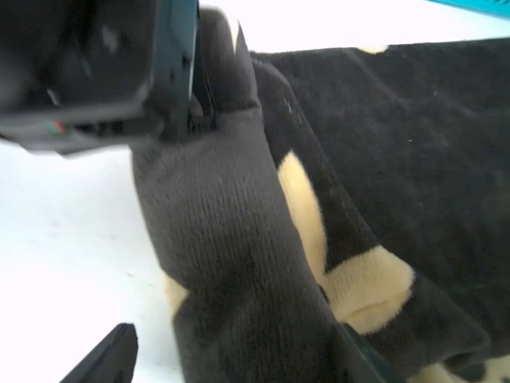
lateral and vertical fingertip move to the cloth located at (384, 199): 106 mm right, 3 mm up.
forward gap from the gripper tips along the gripper's pointing direction to the cloth located at (384, 199): 95 mm.
